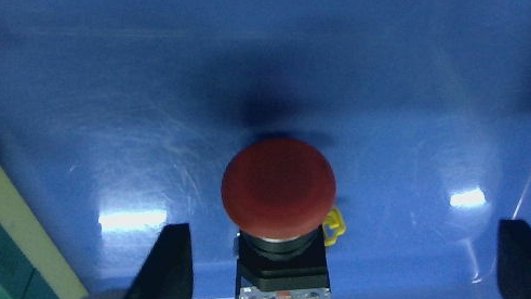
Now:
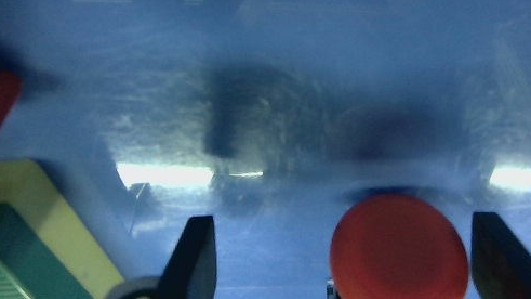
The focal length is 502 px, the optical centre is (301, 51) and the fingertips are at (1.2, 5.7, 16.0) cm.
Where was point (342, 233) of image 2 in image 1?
[233, 167]
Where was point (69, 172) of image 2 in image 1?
out of view
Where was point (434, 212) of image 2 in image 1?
[311, 149]
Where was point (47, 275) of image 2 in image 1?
out of view
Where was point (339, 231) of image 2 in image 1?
[231, 166]
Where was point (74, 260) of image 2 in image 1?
[1, 210]
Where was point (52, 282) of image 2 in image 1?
out of view
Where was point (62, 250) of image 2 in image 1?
out of view
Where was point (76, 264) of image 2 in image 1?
[3, 214]
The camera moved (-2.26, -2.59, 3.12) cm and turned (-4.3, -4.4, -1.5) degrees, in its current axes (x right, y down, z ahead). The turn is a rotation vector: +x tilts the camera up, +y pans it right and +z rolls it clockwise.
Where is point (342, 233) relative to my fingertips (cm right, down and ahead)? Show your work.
In image 1: (233, 167)
Lens distortion: small
With the camera's turn undone = (233, 167) rotated by (4.3, 4.4, 1.5) degrees = (270, 126)
Parallax in y = 126 - 233 = -107 px
Pixels from centre = 126 - 51 = 75 px
Depth = (focal length * move down - pixels from centre * move ahead) / parallax = (502 * (-2.59) - 75 * 3.12) / (-107) = (-1300.18 - 234) / (-107) = -1534.18 / (-107) = 14.3 cm
Right of the camera = (x - centre x) * depth / focal length = (342 - 301) * 14.3 / 502 = 1.2 cm
Down from the camera = (y - centre y) * depth / focal length = (233 - 51) * 14.3 / 502 = 5.2 cm
Offset = (right, down, depth) - fingertips = (1.2, 5.2, 14.3) - (1.2, 5.7, 16.0) = (0.0, -0.5, -1.7) cm
Between the fingers? yes
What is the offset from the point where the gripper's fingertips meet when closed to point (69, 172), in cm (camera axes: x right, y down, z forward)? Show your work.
In image 1: out of view, so can't triangulate
Depth ≈ 14.9 cm
Right of the camera = (x - centre x) * depth / focal length = (69 - 301) * 14.9 / 502 = -6.9 cm
Down from the camera = (y - centre y) * depth / focal length = (172 - 51) * 14.9 / 502 = 3.6 cm
Offset = (right, down, depth) - fingertips = (-6.9, 3.6, 14.9) - (1.2, 5.7, 16.0) = (-8.1, -2.1, -1.1) cm
Between the fingers? no
